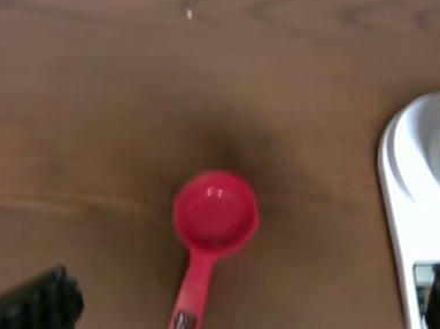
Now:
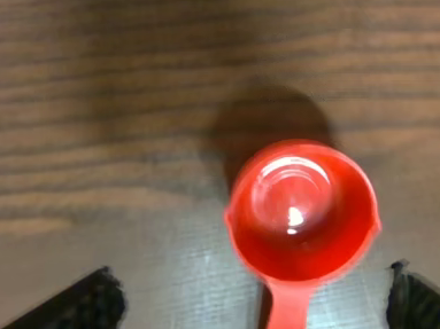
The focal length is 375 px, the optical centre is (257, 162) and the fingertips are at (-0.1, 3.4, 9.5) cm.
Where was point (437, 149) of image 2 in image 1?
[309, 210]
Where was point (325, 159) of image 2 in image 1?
[235, 189]
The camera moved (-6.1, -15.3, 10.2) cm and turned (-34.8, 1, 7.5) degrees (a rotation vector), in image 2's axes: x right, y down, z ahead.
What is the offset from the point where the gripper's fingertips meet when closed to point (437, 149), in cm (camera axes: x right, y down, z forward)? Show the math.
Match in image 1: (309, 210)
Lens distortion: small
With the camera's turn undone = (309, 210) rotated by (34.8, -1, -7.5) degrees = (298, -41)
Parallax in y = -41 - 149 = -190 px
Pixels from centre = -41 - 162 = -203 px
Depth = (focal length * move down - pixels from centre * move ahead) / parallax = (375 * (-15.3) - (-203) * 10.2) / (-190) = (-5737.5 - (-2070.6)) / (-190) = -3666.9 / (-190) = 19.3 cm
Right of the camera = (x - centre x) * depth / focal length = (437 - 257) * 19.3 / 375 = 9.3 cm
Down from the camera = (y - centre y) * depth / focal length = (149 - 162) * 19.3 / 375 = -0.7 cm
Offset = (right, down, depth) - fingertips = (9.3, -0.7, 19.3) - (-0.1, 3.4, 9.5) = (9.4, -4.1, 9.8) cm
Would the fingertips close on that exact spot? no
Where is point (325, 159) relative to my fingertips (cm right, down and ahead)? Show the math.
Match in image 1: (235, 189)
Lens distortion: small
With the camera's turn undone = (235, 189) rotated by (34.8, -1, -7.5) degrees = (212, -56)
Parallax in y = -56 - 159 = -215 px
Pixels from centre = -56 - 162 = -218 px
Depth = (focal length * move down - pixels from centre * move ahead) / parallax = (375 * (-15.3) - (-218) * 10.2) / (-215) = (-5737.5 - (-2223.6)) / (-215) = -3513.9 / (-215) = 16.3 cm
Right of the camera = (x - centre x) * depth / focal length = (325 - 257) * 16.3 / 375 = 3.0 cm
Down from the camera = (y - centre y) * depth / focal length = (159 - 162) * 16.3 / 375 = -0.1 cm
Offset = (right, down, depth) - fingertips = (3.0, -0.1, 16.3) - (-0.1, 3.4, 9.5) = (3.1, -3.5, 6.8) cm
Would the fingertips close on that exact spot? no
